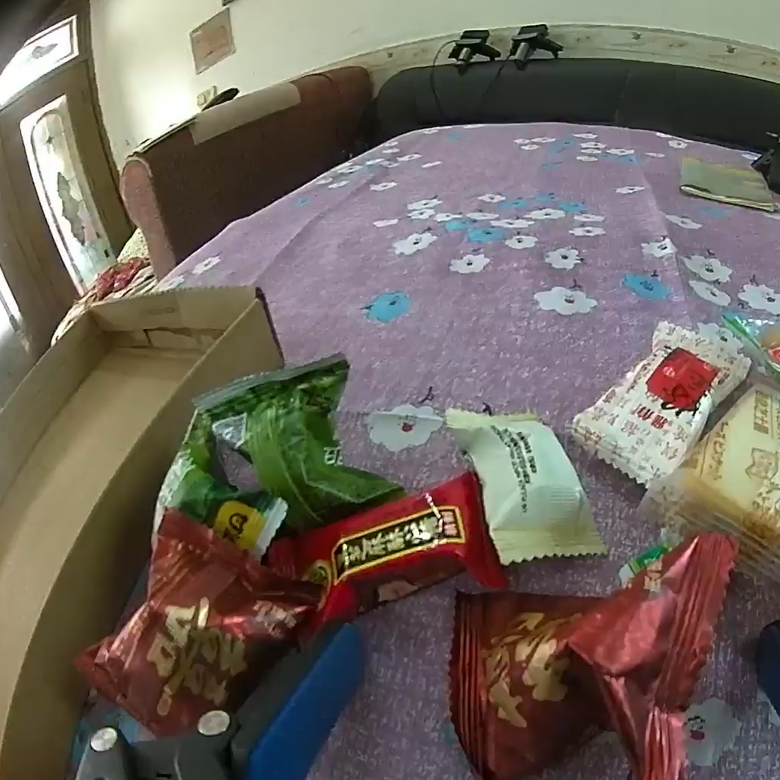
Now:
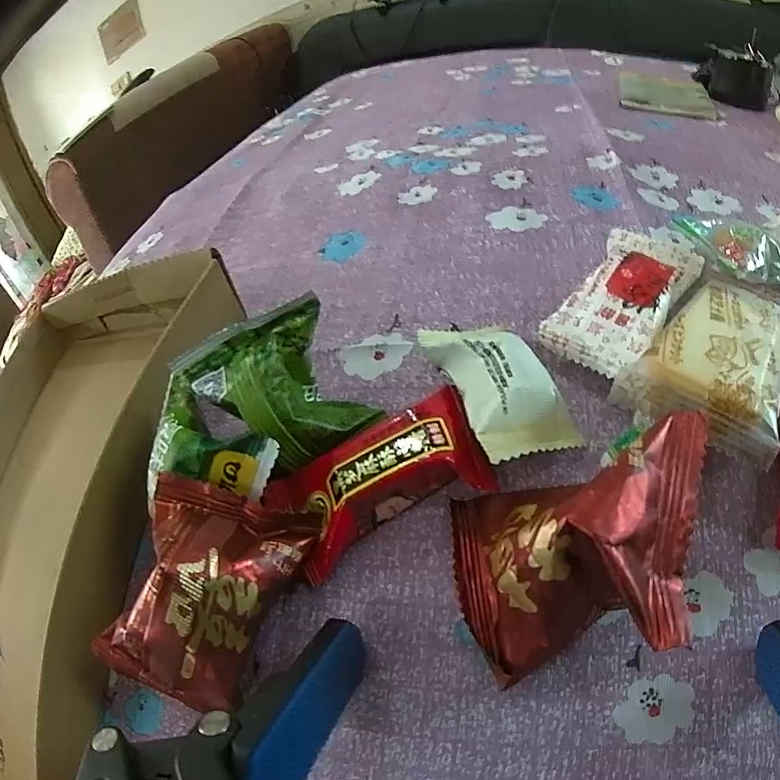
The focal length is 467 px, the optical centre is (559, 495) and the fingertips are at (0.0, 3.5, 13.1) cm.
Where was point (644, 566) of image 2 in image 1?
[645, 699]
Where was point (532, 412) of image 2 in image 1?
[553, 513]
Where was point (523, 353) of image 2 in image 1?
[551, 448]
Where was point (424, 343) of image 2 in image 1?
[451, 424]
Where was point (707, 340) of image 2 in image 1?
[749, 454]
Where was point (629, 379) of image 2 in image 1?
[663, 492]
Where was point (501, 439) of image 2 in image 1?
[516, 538]
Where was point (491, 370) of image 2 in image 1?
[515, 462]
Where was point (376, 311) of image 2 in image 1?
[410, 380]
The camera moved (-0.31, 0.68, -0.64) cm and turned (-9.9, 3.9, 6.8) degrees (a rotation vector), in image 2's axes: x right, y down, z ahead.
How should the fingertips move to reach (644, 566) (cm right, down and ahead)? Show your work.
Match in image 1: (645, 699)
Lens distortion: too large to triangulate
Depth by eye ≈ 8.7 cm
Right of the camera = (x − centre x) × depth ÷ focal length = (644 − 559) × 8.7 ÷ 467 = 1.6 cm
Down from the camera = (y − centre y) × depth ÷ focal length = (566 − 495) × 8.7 ÷ 467 = 1.3 cm
From the fingertips = (right, down, depth) − fingertips = (1.6, 1.3, 8.7) − (0.0, 3.5, 13.1) = (1.6, -2.2, -4.4) cm
Would the fingertips close on that exact spot? no
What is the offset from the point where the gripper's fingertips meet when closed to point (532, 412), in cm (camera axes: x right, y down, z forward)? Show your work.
Match in image 1: (553, 513)
Lens distortion: small
Without the rotation = (553, 513) rotated by (9.9, -3.9, -6.8) degrees = (518, 435)
Disparity in y = 435 − 412 = 23 px
Pixels from centre = 435 − 495 = -60 px
Depth = (focal length × move down − pixels from centre × move ahead) ÷ disparity = (467 × 0.68 − (-60) × (-0.64)) ÷ 23 = (317.56 − 38.4) ÷ 23 = 279.16 ÷ 23 = 12.1 cm
Right of the camera = (x − centre x) × depth ÷ focal length = (532 − 559) × 12.1 ÷ 467 = -0.7 cm
Down from the camera = (y − centre y) × depth ÷ focal length = (412 − 495) × 12.1 ÷ 467 = -2.2 cm
From the fingertips = (right, down, depth) − fingertips = (-0.7, -2.2, 12.1) − (0.0, 3.5, 13.1) = (-0.7, -5.7, -1.0) cm
Would the fingertips close on that exact spot? no
